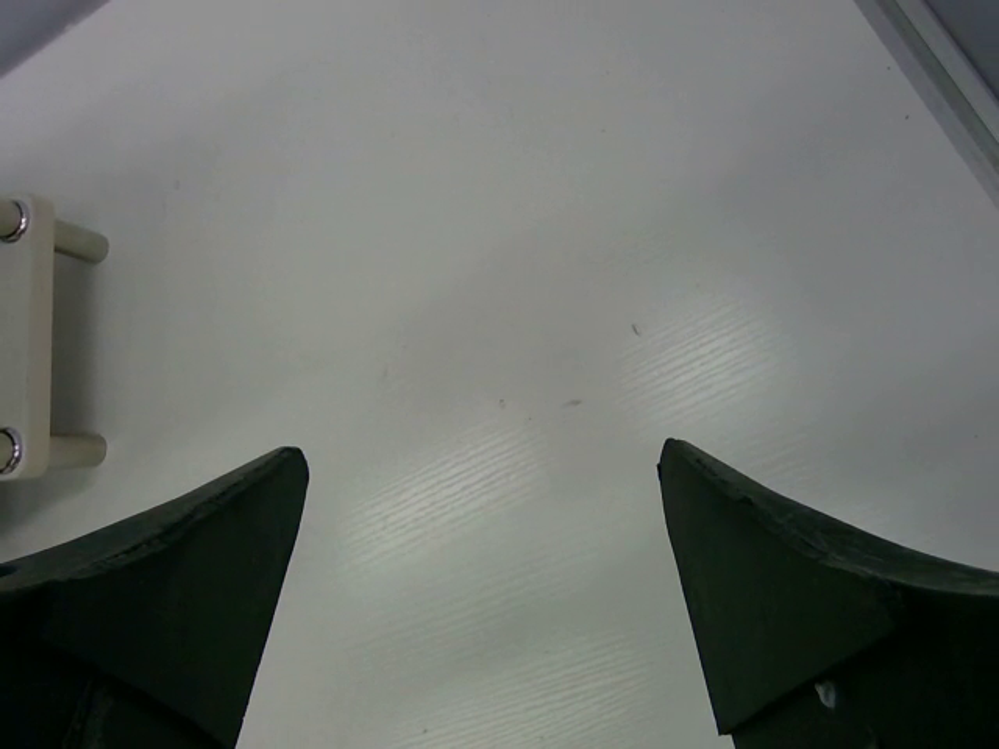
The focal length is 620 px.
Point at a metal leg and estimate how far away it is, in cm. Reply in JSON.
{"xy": [71, 451], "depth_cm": 43.1}
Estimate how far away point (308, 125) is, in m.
0.441
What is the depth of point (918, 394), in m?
0.319
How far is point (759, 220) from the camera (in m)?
0.351
